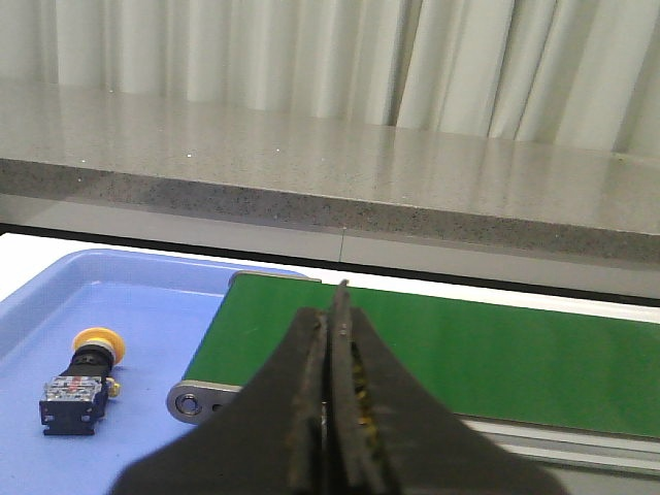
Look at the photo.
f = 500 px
Q1. depth from camera for the spot at (510, 310)
[A] 17.2 inches
[B] 8.0 inches
A1. [A]

Q2. Is the camera more than 24 inches away from the spot at (595, 127)?
[A] No
[B] Yes
A2. [B]

Q3. Please determine whether the spot at (206, 70) is closer to the camera than the spot at (259, 463).
[A] Yes
[B] No
A3. [B]

Q4. I'm wondering how far the spot at (367, 410) is from the spot at (259, 463).
[A] 3.2 inches
[B] 1.3 inches
[C] 0.8 inches
[D] 2.0 inches
A4. [C]

Q5. Looking at this photo, what's the depth of the spot at (476, 22)?
[A] 42.3 inches
[B] 28.9 inches
[C] 61.9 inches
A5. [A]

